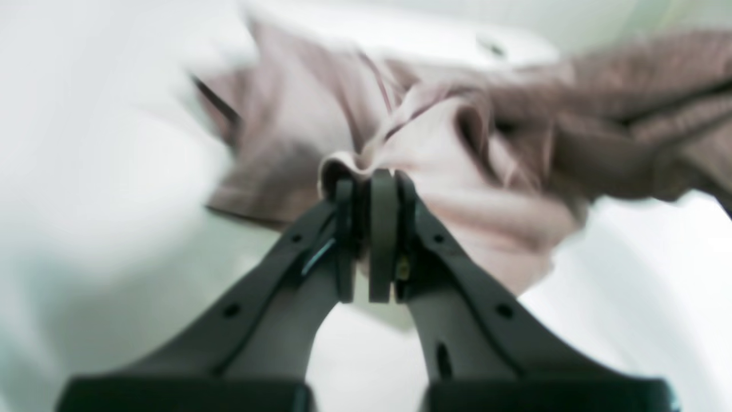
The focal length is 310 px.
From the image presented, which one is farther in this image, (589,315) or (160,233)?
(589,315)

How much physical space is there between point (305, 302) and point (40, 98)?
0.894 ft

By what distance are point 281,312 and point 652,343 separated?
1.012 ft

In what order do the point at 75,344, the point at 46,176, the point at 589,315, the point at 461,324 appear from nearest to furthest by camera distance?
the point at 461,324, the point at 75,344, the point at 46,176, the point at 589,315

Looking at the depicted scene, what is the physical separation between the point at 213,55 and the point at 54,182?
184 mm

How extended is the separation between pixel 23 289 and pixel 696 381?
1.429 feet

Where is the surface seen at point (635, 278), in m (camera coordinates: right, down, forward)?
(0.244, 0.064, 0.286)

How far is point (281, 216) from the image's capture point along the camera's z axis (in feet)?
0.70

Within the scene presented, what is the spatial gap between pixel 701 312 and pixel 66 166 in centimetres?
52.0

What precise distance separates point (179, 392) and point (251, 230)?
0.588 feet

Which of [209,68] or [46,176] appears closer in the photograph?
[46,176]

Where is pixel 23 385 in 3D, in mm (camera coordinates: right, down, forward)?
(-151, 76, 130)

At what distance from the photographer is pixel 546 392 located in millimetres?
38

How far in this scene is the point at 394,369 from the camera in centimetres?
18.1

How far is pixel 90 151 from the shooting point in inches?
8.09

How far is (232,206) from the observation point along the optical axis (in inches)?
8.35

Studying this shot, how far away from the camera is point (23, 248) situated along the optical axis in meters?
0.16

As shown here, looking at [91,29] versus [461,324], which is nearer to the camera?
[461,324]

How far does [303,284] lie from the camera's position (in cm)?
8.3

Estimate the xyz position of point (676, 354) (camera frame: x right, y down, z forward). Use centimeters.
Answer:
(24.1, 11.5, 24.1)

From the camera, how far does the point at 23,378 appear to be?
0.13m

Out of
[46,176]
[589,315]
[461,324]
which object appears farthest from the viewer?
[589,315]

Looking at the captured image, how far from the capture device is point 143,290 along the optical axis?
167 millimetres
